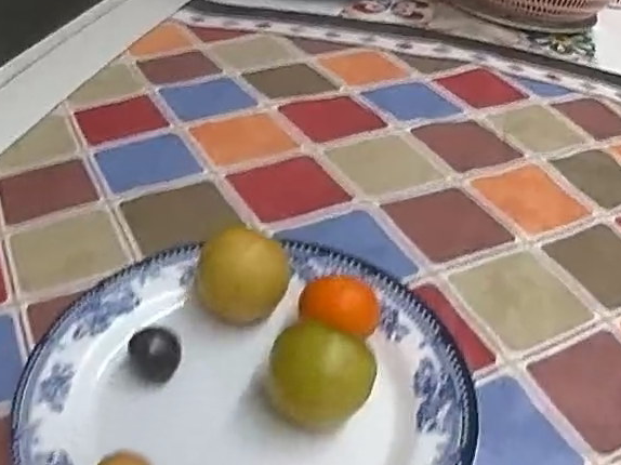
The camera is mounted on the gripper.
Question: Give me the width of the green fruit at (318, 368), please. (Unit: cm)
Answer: Approximately 4.5 centimeters.

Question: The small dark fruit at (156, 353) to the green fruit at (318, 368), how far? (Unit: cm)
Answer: Approximately 8.2 centimeters.

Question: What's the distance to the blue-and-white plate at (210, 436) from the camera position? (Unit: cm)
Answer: Approximately 30.2 centimeters.

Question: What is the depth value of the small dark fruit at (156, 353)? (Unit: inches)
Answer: Approximately 12.5 inches.

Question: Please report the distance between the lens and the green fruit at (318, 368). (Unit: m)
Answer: Approximately 0.276 meters.

